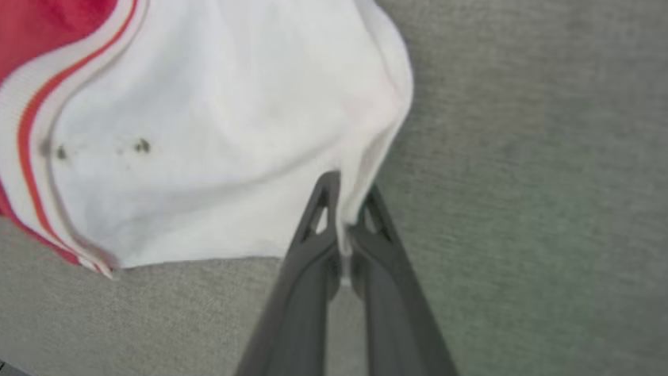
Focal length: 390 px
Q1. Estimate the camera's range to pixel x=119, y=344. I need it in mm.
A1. 162

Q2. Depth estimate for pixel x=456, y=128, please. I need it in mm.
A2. 109

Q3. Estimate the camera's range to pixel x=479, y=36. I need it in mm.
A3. 103

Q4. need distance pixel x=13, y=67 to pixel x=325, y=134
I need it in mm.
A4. 94

